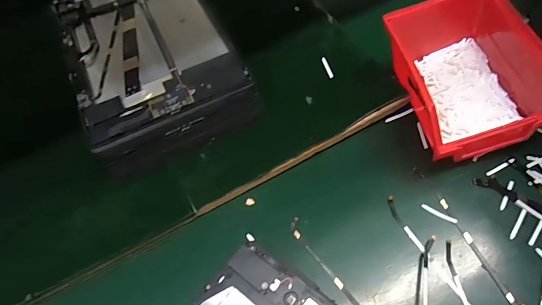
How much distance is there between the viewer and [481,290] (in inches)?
9.75

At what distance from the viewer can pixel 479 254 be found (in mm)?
262

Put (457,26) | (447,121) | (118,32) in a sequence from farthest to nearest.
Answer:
(118,32), (457,26), (447,121)

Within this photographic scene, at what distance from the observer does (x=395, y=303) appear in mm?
254

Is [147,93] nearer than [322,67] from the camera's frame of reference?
Yes

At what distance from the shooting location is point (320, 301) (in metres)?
0.241

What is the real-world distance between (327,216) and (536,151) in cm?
22.8

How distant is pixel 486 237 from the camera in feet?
0.880

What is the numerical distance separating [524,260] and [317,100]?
23.5 centimetres

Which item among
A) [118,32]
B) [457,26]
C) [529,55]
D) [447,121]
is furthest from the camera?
[118,32]

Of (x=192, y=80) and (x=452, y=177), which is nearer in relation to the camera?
(x=452, y=177)

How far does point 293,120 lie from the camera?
0.345 meters

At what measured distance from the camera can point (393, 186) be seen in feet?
0.991

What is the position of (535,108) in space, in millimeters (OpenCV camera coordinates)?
(233, -40, 283)

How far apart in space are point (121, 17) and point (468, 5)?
0.365m

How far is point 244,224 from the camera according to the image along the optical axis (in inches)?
12.29

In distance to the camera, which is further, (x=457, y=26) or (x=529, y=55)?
(x=457, y=26)

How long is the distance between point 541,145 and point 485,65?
0.098m

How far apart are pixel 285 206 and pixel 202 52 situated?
0.176 m

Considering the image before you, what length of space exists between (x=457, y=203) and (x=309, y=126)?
15.5cm

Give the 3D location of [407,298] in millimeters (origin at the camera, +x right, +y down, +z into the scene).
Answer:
(107, 114, 254)

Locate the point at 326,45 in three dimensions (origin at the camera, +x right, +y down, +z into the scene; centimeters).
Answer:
(6.5, -12.1, 39.8)

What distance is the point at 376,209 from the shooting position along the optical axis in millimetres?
296
